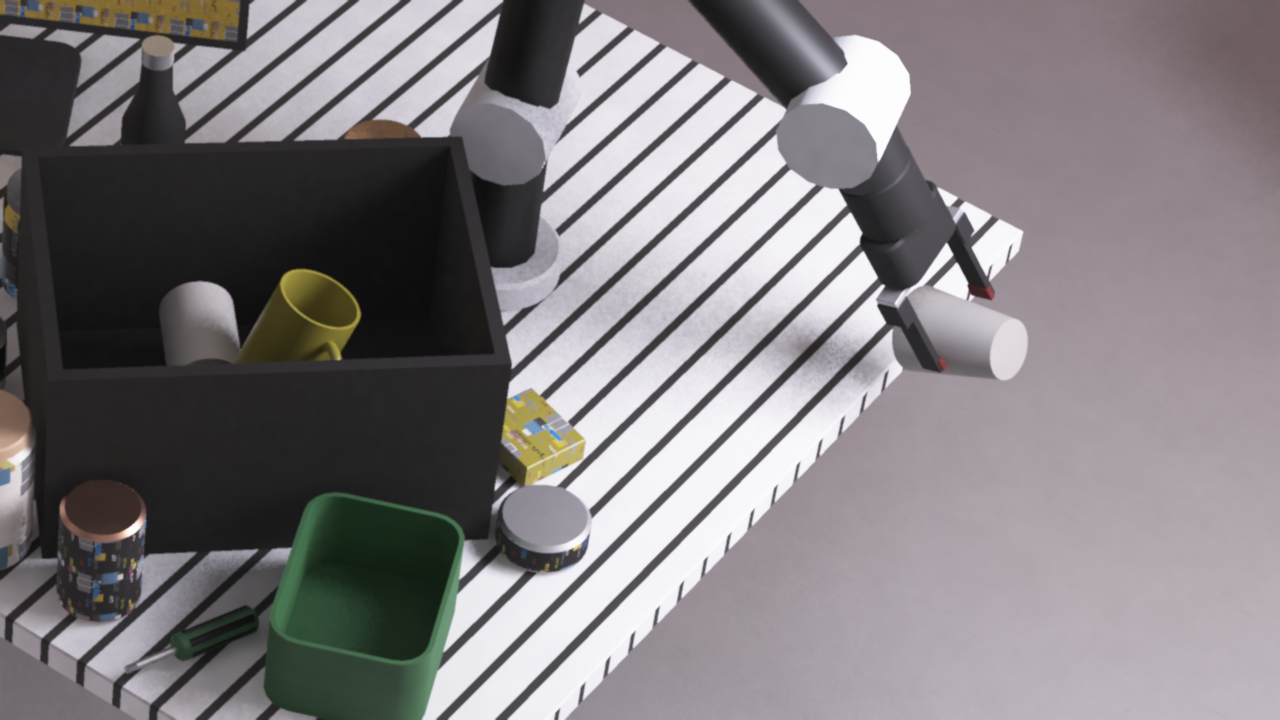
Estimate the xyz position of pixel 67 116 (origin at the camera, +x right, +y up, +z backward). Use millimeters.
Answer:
(-559, 238, -4335)

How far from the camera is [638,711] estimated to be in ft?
15.415

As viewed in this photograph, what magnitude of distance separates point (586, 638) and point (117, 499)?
43.4 cm

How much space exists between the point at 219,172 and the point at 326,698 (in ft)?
1.710

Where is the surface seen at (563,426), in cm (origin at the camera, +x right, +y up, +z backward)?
(-7.0, -6.1, -408.1)

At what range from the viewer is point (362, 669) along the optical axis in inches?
148.58

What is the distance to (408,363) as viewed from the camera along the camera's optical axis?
12.590ft

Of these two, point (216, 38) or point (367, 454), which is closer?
point (367, 454)

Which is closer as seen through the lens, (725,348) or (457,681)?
(457,681)

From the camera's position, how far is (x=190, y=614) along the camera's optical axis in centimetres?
389.4

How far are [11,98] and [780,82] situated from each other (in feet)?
2.837

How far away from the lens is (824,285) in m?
4.303

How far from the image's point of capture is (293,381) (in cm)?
382.1

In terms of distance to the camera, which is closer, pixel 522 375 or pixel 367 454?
pixel 367 454

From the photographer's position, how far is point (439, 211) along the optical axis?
13.467 feet

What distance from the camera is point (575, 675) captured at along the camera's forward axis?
389.6 centimetres

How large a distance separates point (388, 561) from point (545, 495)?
0.161 metres
